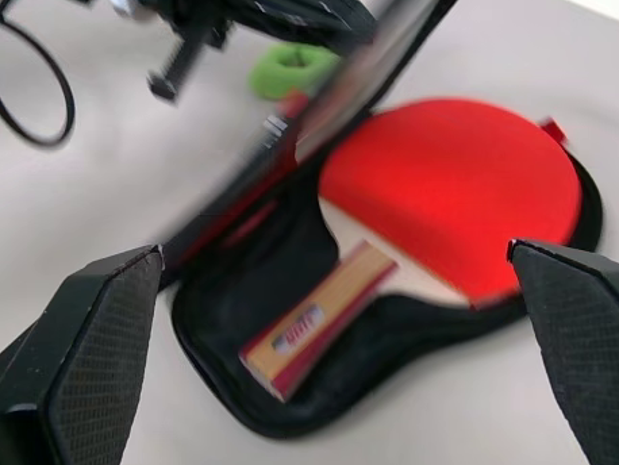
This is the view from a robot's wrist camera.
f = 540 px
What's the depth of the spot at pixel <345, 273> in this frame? 12.1 inches
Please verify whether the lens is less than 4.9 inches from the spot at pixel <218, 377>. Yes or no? no
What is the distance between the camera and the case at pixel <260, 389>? 10.6 inches
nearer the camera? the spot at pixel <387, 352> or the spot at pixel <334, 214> the spot at pixel <387, 352>
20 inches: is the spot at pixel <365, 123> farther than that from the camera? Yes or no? no
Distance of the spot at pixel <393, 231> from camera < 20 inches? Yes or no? yes
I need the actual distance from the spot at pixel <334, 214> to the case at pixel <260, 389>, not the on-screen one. 4.6 inches
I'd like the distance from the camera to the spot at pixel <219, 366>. 10.9 inches
